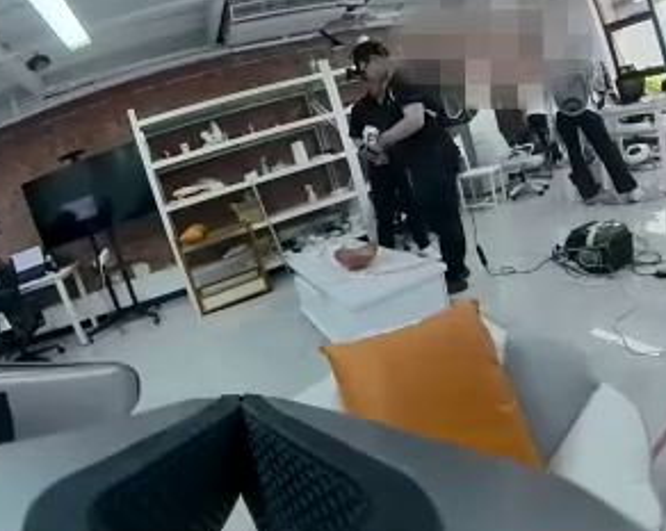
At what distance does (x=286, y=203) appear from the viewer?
3.72 metres

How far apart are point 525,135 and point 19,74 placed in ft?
19.12

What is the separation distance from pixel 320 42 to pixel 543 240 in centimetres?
319.5

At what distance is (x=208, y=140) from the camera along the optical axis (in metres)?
3.04

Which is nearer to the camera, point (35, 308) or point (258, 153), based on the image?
point (35, 308)

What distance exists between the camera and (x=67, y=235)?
2564 millimetres

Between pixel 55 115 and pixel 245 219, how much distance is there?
2428 millimetres

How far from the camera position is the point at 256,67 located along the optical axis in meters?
3.43

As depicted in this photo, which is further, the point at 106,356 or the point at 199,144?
the point at 199,144

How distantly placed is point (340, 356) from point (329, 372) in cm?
103.8

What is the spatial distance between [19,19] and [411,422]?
3.36 meters

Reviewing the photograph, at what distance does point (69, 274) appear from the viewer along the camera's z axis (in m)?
2.94

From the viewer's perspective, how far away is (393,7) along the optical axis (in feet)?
12.34

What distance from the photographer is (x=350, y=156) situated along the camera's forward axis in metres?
3.37

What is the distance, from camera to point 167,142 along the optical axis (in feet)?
10.10

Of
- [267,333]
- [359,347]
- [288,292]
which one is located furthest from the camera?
[288,292]

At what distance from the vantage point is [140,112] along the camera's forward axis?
3.03 meters

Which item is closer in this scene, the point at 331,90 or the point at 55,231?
the point at 55,231

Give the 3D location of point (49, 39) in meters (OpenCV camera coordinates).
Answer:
(-2.329, -1.922, 1.907)

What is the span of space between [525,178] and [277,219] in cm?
303.6

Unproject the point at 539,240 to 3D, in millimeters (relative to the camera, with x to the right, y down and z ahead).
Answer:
(1582, -163, 2556)

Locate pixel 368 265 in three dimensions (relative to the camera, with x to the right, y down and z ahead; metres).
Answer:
(0.180, 0.001, 1.779)

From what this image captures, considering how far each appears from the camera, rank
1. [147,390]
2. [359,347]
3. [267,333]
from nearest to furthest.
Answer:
[359,347]
[147,390]
[267,333]
